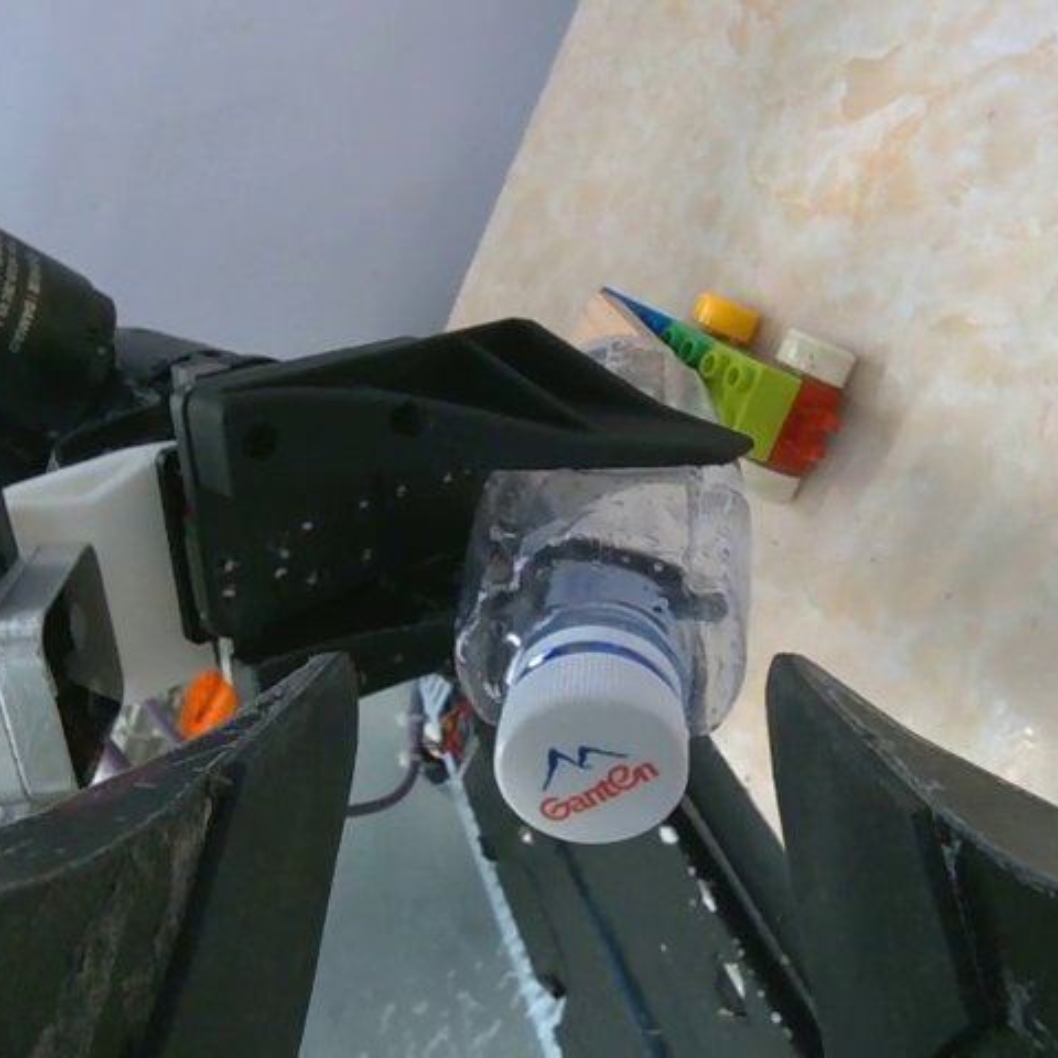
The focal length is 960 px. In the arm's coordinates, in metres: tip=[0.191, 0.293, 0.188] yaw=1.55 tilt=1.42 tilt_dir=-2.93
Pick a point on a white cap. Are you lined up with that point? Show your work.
White cap: pixel (589, 757)
Going straight down, the gripper lands at: (674, 689)
Offset right in the image ≈ -0.005 m
Offset up in the image ≈ -0.012 m
Image right, in the arm's axes = (cos(yaw), sin(yaw)) = (cos(1.55), sin(1.55)) = (0.021, 1.000)
Image up, in the arm's axes = (-sin(yaw), cos(yaw)) = (-1.000, 0.021)
Move = offset right × image right + offset up × image up = -0.005 × (0.021, 1.000) + (-0.012) × (-1.000, 0.021) = (0.012, -0.005) m
Goal = tip + move = (0.191, 0.293) + (0.012, -0.005) = (0.203, 0.288) m
Length of the move = √(0.012² + (-0.005)²) = 0.013 m
Lined up (within 0.02 m)? 0.013 < 0.02, so yes
